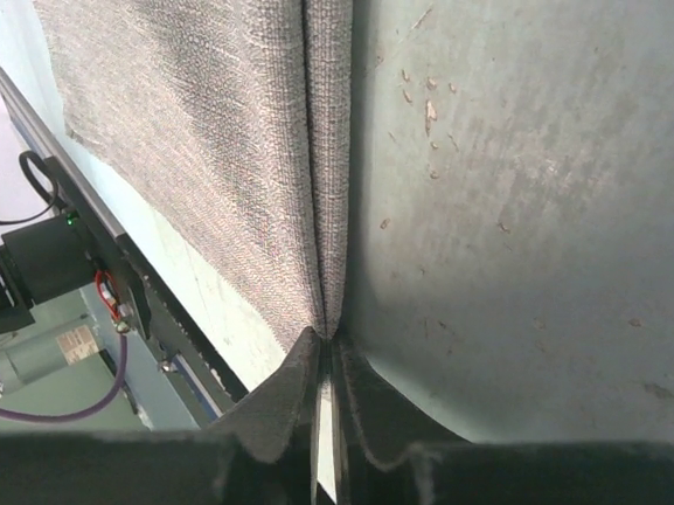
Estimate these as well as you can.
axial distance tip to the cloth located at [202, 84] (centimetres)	5.0
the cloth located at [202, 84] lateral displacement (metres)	0.035 to the left
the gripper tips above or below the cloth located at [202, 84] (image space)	below
